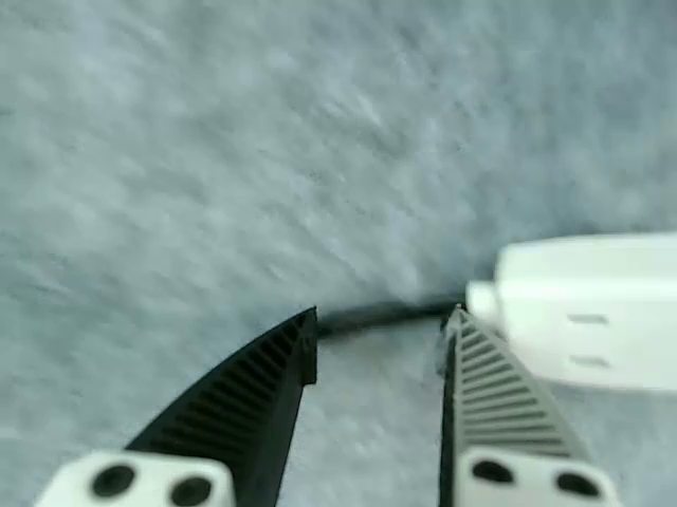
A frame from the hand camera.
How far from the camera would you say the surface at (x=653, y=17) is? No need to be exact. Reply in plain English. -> Looks like 8 cm.
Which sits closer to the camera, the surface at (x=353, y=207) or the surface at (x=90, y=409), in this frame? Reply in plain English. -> Going with the surface at (x=353, y=207).
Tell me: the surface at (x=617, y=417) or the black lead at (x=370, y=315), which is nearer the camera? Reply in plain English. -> Going with the black lead at (x=370, y=315).
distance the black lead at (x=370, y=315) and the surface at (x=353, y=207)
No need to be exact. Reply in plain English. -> About 3 cm.
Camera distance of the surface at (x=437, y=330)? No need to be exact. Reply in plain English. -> The surface at (x=437, y=330) sits about 12 cm away.
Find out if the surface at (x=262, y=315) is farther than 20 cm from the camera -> no
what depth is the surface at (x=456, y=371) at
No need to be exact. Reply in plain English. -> Looks like 10 cm.
